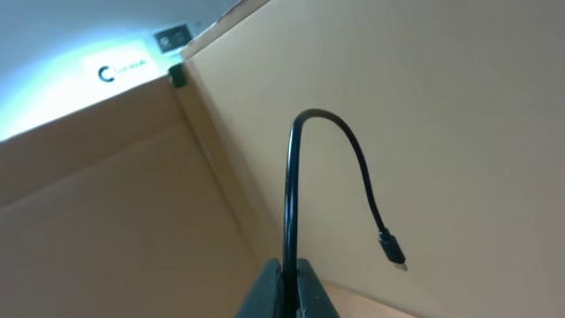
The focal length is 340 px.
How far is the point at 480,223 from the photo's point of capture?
1.806 ft

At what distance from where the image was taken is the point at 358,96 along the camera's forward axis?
24.28 inches

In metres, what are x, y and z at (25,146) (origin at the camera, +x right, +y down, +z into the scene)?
(-0.607, -0.029, 0.812)

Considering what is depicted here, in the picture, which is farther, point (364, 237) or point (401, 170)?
point (364, 237)

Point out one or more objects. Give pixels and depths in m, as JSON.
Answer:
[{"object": "cardboard wall", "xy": [482, 85], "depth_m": 0.449}]

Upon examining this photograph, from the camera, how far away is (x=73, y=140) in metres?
0.862

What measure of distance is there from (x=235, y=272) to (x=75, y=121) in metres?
0.611

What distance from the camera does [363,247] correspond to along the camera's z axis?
825 mm

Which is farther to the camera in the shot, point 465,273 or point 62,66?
point 62,66

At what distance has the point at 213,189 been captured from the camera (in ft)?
3.398

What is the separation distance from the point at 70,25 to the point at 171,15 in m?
0.787

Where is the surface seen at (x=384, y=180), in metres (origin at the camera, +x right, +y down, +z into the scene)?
(0.200, 0.042, 0.668)

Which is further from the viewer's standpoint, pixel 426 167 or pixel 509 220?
pixel 426 167

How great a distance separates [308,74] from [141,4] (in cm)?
268.0

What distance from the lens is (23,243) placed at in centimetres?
79.7

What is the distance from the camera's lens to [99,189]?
882mm

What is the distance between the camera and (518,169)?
0.463 m

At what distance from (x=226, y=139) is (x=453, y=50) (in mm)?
771
